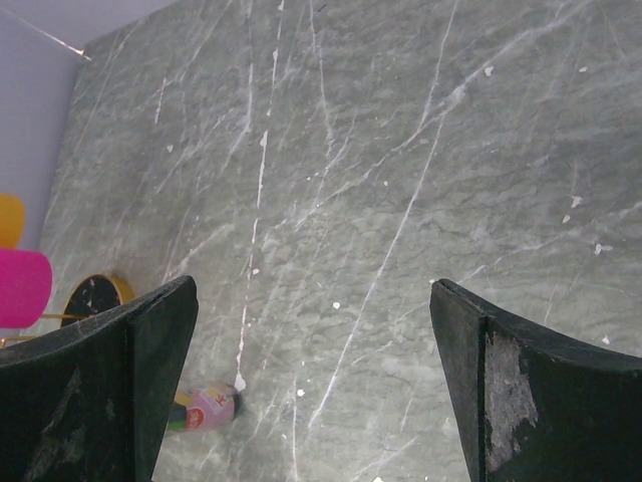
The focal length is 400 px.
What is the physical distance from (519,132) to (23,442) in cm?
37.6

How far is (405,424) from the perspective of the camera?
338 mm

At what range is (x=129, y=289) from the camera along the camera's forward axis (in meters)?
0.553

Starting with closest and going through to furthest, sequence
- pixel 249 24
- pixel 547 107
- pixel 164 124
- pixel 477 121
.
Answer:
1. pixel 547 107
2. pixel 477 121
3. pixel 249 24
4. pixel 164 124

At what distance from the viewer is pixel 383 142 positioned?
406mm

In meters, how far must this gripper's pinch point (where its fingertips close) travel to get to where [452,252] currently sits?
0.230

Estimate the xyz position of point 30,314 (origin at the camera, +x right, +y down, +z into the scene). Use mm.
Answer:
(-299, 77, 392)

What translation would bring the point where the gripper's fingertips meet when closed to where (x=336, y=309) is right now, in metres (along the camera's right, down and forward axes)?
(0.011, 0.054, 0.243)

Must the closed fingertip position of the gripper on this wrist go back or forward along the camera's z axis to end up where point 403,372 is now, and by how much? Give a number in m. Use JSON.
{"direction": "forward", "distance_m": 0.199}

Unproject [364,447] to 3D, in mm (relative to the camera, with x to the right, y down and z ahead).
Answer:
(32, 187, 351)

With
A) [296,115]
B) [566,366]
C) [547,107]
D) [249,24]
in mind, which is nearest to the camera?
[566,366]

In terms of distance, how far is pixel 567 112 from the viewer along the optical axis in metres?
0.327

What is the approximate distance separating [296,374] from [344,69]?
1.111 ft

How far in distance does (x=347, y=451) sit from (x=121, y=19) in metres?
0.792

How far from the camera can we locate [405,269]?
36.7cm

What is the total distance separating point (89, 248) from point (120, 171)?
0.438 ft

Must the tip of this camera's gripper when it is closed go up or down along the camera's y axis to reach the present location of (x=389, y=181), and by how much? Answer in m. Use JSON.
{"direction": "up", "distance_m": 0.074}

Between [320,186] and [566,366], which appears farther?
[320,186]

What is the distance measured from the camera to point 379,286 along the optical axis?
0.376 meters

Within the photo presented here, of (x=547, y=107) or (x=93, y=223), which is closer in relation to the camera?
(x=547, y=107)

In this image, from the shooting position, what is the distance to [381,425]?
34.8 cm

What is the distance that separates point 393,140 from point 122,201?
440mm

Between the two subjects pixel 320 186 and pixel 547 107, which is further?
pixel 320 186

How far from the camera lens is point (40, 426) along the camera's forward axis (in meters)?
0.065

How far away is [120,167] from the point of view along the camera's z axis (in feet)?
2.073

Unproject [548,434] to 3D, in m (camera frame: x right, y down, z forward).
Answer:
(0.042, 0.037, 0.075)
